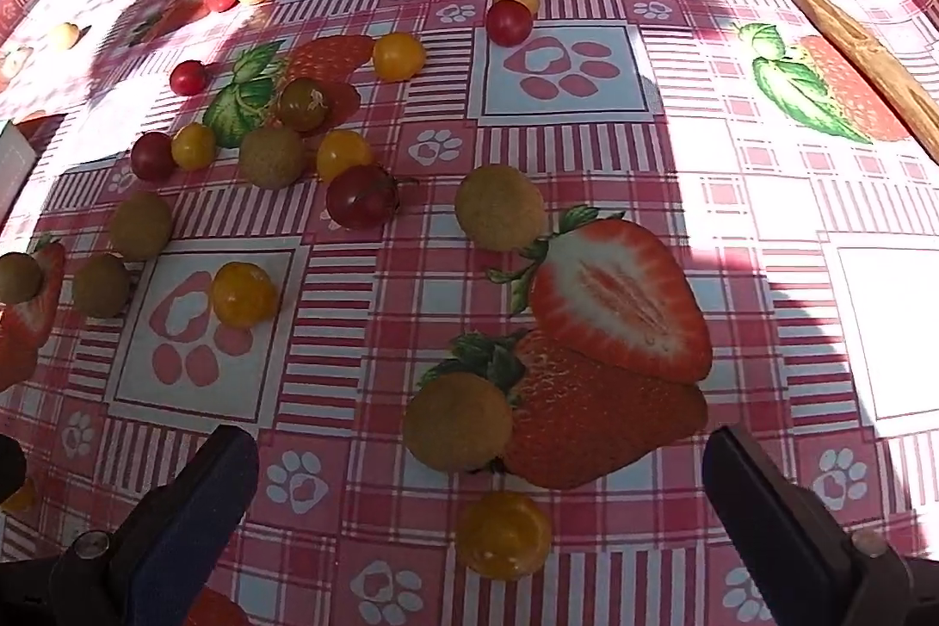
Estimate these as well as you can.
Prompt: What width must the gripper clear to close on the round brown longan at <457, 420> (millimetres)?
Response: Approximately 26 mm.

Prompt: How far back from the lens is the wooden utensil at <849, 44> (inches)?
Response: Approximately 7.6 in.

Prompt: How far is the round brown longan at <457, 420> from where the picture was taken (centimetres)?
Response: Approximately 12.0 cm.

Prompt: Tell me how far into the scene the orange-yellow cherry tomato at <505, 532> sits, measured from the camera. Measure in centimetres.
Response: Approximately 11.0 cm.

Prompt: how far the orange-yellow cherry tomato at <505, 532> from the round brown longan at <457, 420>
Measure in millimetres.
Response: Approximately 29 mm.

